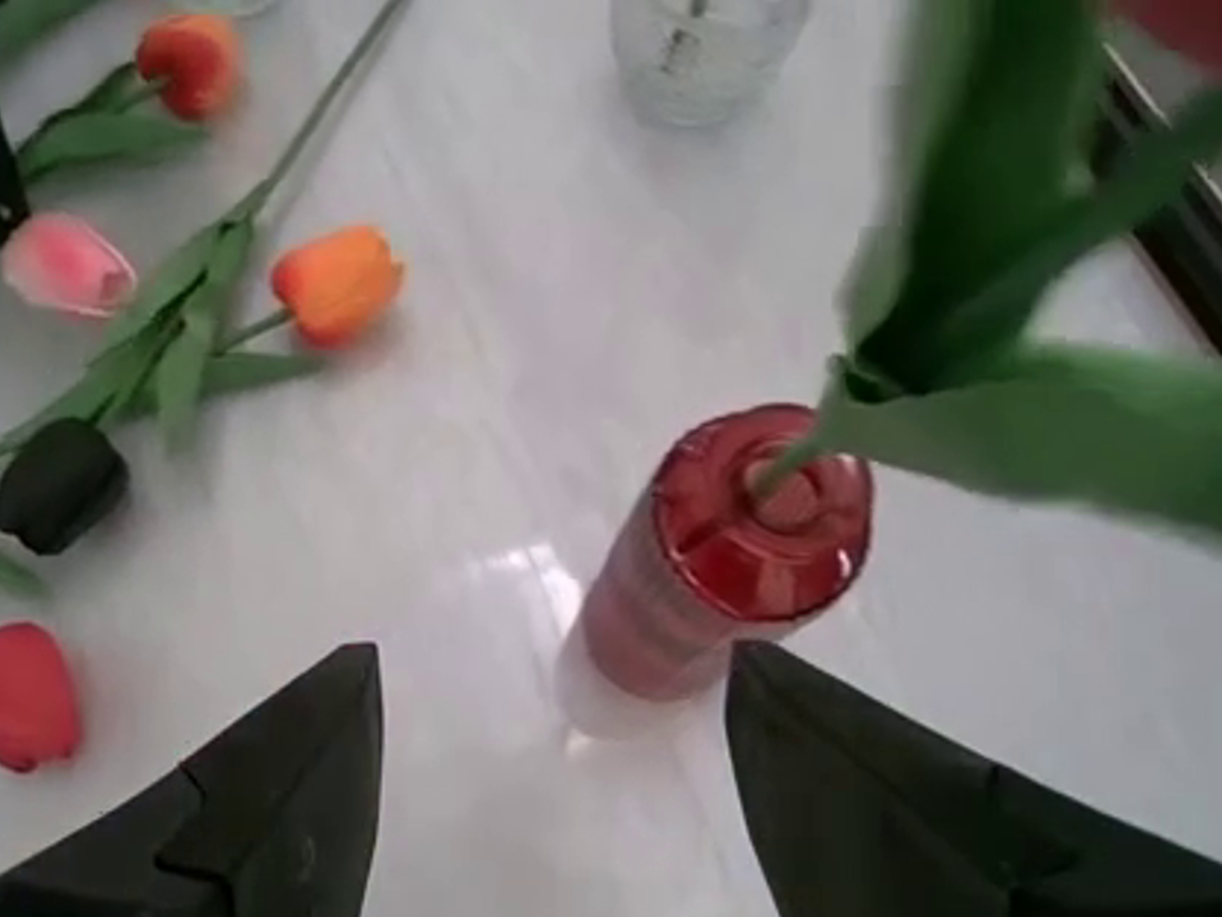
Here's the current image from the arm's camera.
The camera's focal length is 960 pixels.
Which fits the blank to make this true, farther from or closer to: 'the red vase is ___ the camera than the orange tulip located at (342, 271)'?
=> closer to
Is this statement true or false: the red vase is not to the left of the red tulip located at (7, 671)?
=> true
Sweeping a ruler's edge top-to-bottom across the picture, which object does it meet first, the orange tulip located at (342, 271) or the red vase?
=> the orange tulip
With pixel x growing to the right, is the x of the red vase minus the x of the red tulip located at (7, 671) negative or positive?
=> positive
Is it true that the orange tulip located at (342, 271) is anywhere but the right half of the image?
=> yes
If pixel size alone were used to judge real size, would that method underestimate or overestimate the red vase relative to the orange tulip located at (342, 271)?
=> overestimate
